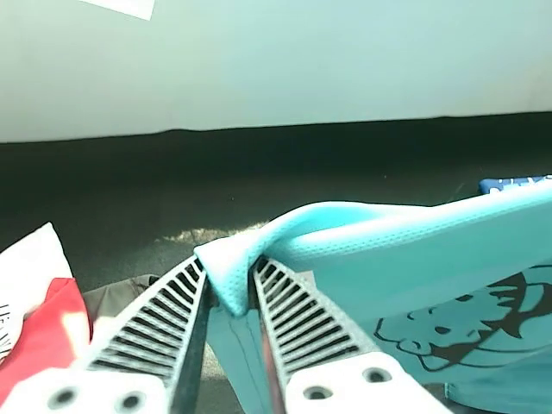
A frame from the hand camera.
Any idea how far pixel (265,62) is from pixel (512,161)?
Options: 18 cm | 40 cm | 192 cm | 87 cm
-> 40 cm
What's the z-distance of pixel (423,148) from the camera?
Options: 27 cm | 62 cm | 18 cm | 41 cm
-> 62 cm
Please determine how far apart pixel (222,66) and pixel (279,84) are.
Options: 5 cm | 8 cm
-> 8 cm
What distance separates pixel (265,62) from the camera?
Options: 50 cm | 104 cm
-> 50 cm
Camera-to-pixel (313,147) range?
Options: 32 cm | 62 cm | 119 cm | 230 cm
-> 62 cm
